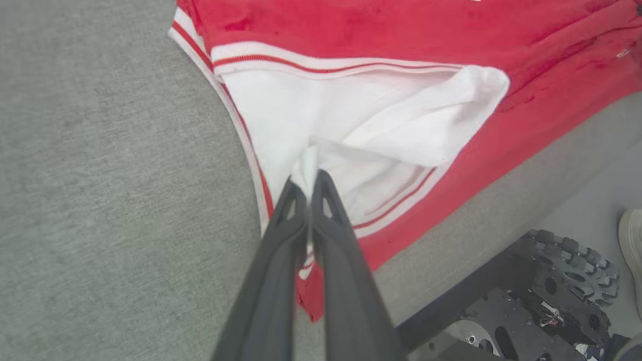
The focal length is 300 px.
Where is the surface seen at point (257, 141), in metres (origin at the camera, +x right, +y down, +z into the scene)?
(-0.034, -0.022, 0.160)

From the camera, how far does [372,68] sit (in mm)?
180

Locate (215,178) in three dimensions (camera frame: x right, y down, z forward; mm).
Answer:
(-58, -1, 164)

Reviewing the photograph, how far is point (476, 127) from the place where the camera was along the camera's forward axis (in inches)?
7.11

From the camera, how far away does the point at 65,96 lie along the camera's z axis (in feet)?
0.49

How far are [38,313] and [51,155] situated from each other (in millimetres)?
75

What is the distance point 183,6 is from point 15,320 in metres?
0.18

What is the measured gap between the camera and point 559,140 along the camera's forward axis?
24.8 centimetres

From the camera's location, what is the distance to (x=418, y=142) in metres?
0.16

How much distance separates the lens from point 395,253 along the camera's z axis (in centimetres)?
19.3

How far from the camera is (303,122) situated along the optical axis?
16.3cm

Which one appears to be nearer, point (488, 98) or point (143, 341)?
point (143, 341)

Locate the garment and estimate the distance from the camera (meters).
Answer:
(500, 21), 0.220 meters

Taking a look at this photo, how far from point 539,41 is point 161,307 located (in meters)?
0.32

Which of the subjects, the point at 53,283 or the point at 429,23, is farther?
the point at 429,23

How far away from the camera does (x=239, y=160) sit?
0.552ft

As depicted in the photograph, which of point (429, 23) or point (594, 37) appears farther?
point (594, 37)

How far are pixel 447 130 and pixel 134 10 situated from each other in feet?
0.64
